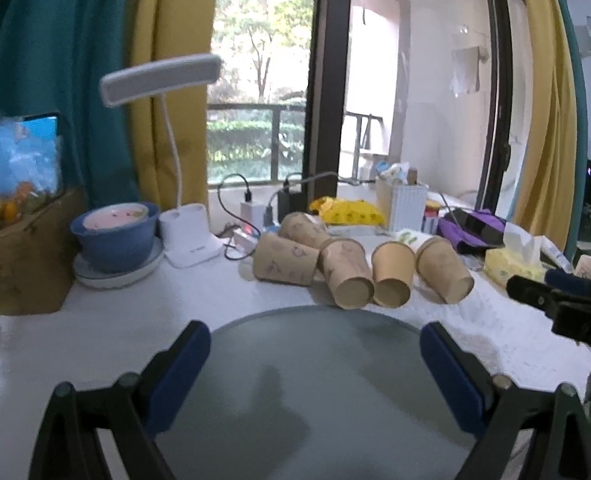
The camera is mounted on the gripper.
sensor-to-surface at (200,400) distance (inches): 7.7
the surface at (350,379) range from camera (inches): 8.9
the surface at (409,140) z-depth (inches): 81.1
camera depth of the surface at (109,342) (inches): 9.4
